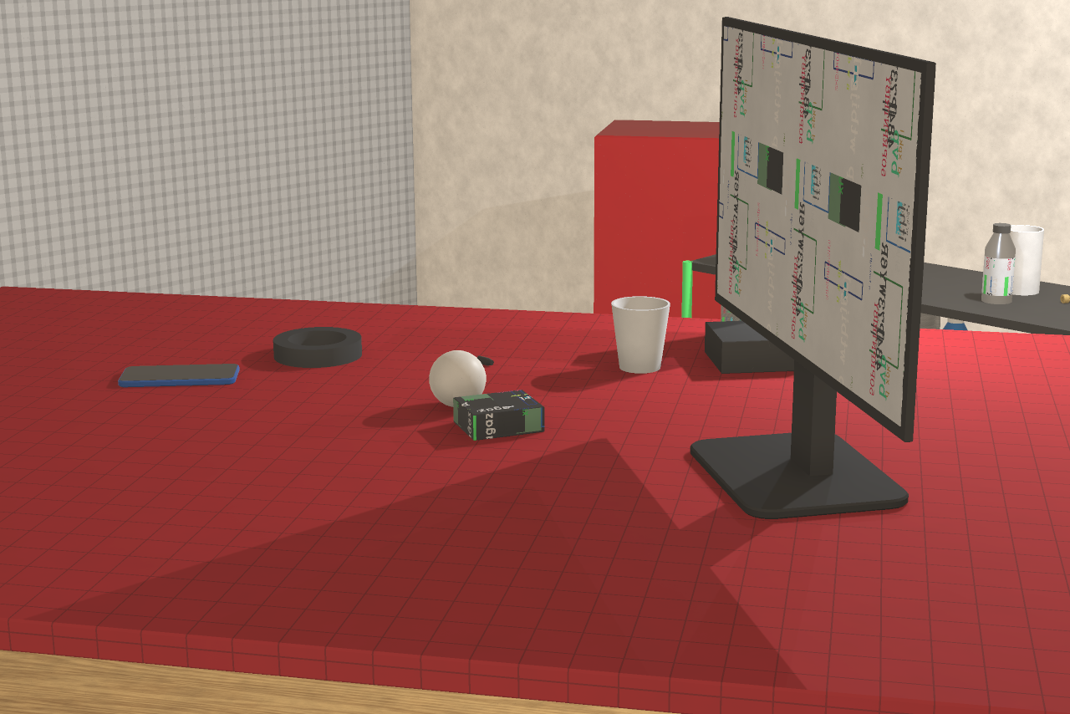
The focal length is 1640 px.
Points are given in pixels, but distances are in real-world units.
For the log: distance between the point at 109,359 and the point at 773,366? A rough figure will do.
86 centimetres.
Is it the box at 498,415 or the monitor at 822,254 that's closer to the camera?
The monitor.
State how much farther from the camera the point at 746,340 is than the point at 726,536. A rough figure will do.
51 centimetres.
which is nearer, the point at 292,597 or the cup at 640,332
The point at 292,597.
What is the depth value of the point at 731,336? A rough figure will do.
206 centimetres.
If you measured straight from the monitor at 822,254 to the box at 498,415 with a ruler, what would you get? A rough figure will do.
43 centimetres.
